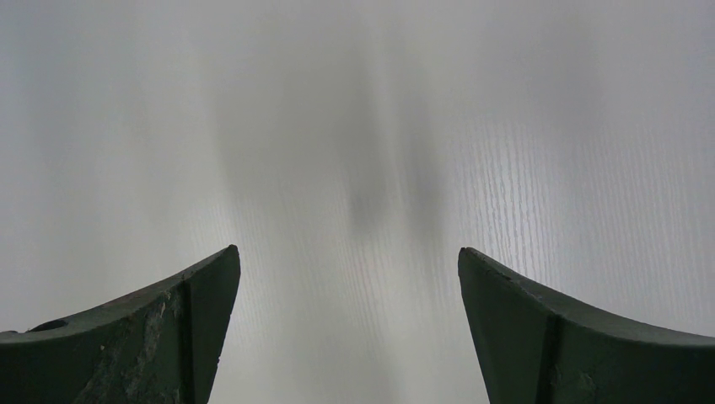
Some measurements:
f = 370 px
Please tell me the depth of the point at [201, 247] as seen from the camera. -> 29.4 centimetres
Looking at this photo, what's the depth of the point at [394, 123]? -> 25.7 centimetres
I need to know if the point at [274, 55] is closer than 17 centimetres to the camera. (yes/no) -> No
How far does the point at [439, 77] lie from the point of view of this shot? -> 24.8 centimetres
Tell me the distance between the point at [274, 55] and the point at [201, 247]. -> 16.1 centimetres
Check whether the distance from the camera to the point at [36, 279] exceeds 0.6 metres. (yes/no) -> No
